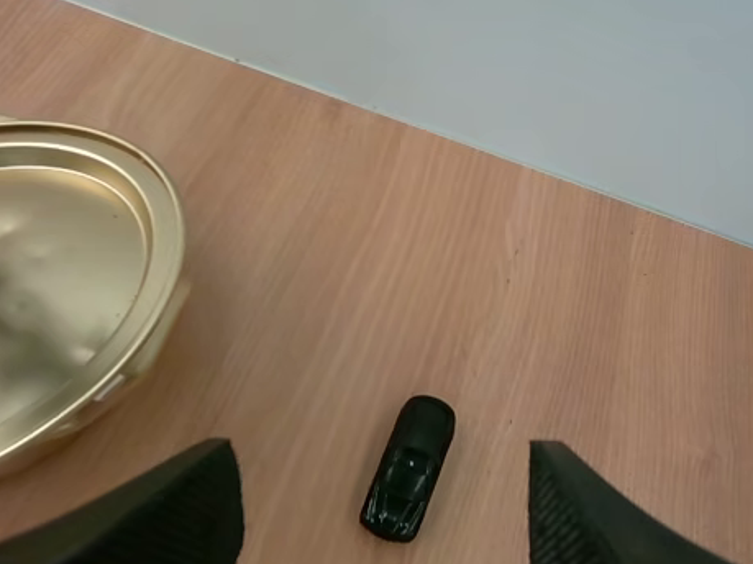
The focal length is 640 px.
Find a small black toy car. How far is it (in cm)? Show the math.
Position in the image: (414, 454)
Edge pixels: (384, 536), (434, 398)
Apparent span = sqrt((434 - 384)^2 + (536 - 398)^2) = 147 px
Actual span ≈ 6.7 cm
Depth = focal length * actual span / apparent span = 640 * 6.7 / 147 = 29.2 cm
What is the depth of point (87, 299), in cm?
24.1
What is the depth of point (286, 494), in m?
0.288
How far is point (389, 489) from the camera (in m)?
0.283
